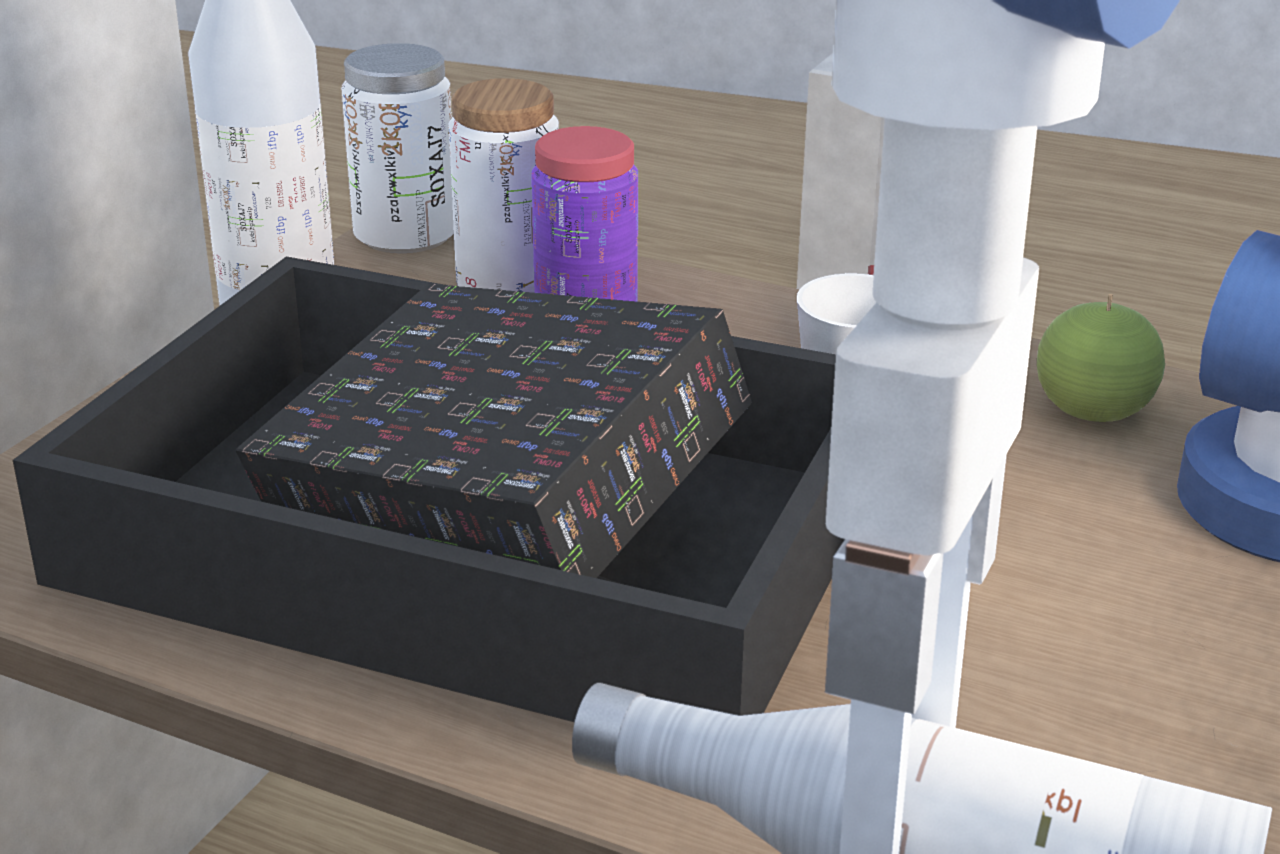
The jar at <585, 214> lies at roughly 109.5 cm from the camera.
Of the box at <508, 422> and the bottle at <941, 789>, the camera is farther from the box.
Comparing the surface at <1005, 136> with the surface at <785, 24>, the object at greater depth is the surface at <785, 24>.
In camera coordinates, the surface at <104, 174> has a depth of 133.5 cm.
